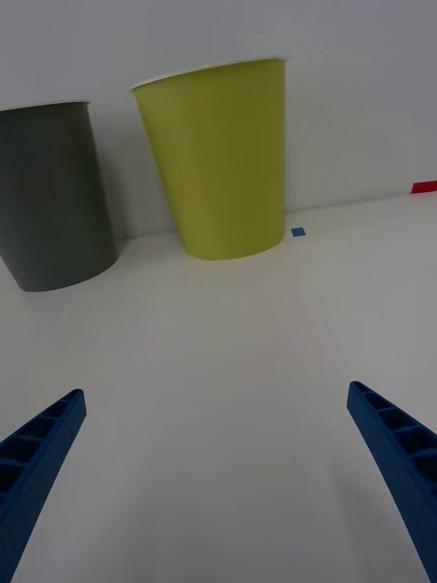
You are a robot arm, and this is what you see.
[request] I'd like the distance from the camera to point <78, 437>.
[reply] From the look of it, point <78, 437> is 9.8 inches from the camera.
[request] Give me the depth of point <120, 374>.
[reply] The range from the camera to point <120, 374> is 12.1 inches.
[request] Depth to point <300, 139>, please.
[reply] The camera's distance to point <300, 139> comes out to 23.1 inches.
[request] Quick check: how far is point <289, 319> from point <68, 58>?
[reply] A straight line from point <289, 319> to point <68, 58> would be 19.9 inches long.
